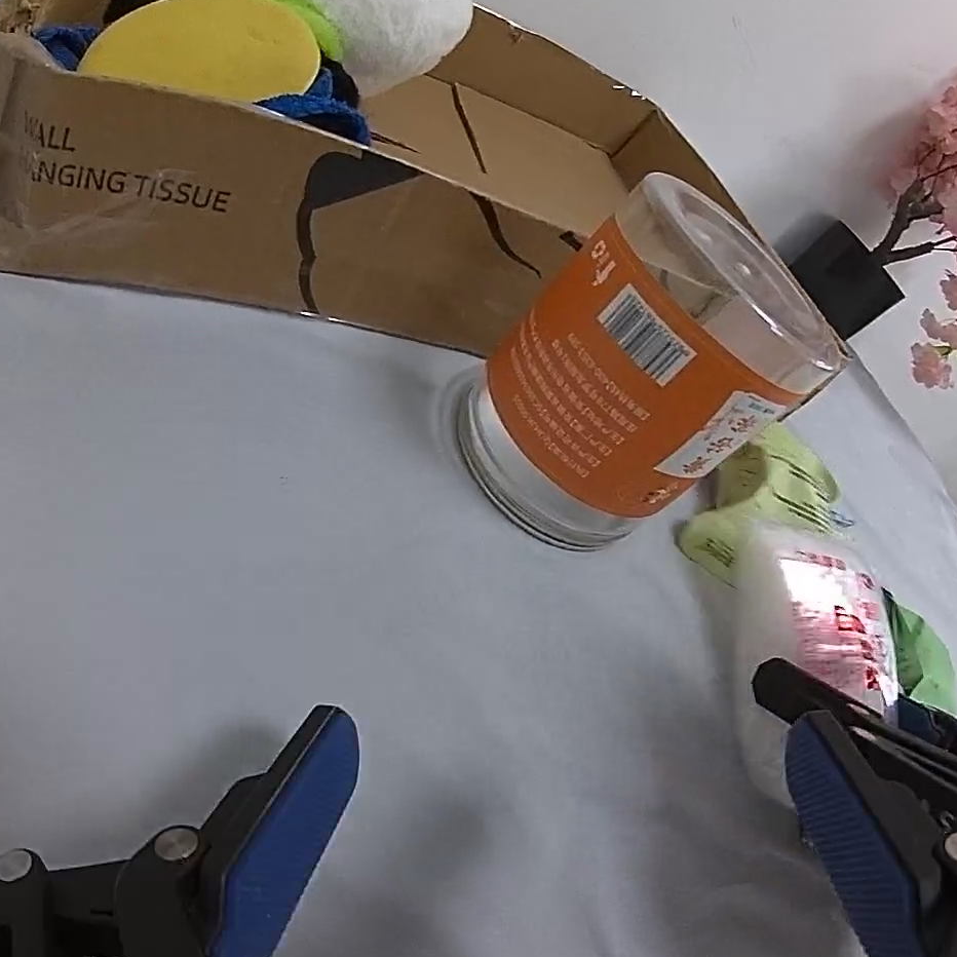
Operator: Using clock directions with 12 straight ahead, is the orange label at (627, 384) nearer 3 o'clock or 9 o'clock for someone in front of the camera facing it? Format: JSON
Robot: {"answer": "9 o'clock"}
Operator: Would rotating the camera to the right push the orange label at (627, 384) further from the centre of view? Format: JSON
Robot: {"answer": "no"}
